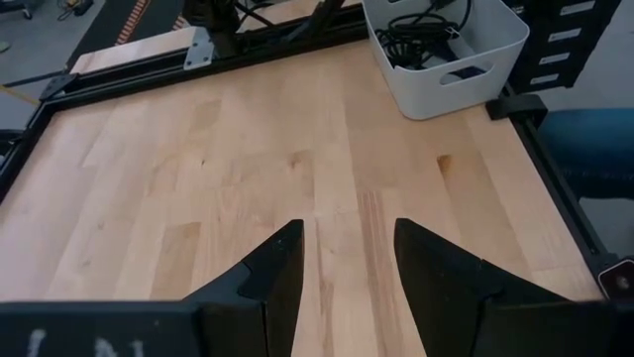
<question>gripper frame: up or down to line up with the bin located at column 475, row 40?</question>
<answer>The gripper should go up.</answer>
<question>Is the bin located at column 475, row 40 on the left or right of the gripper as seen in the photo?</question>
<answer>Right, no doubt.</answer>
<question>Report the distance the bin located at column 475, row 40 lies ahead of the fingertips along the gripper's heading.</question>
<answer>35.6 cm more.</answer>
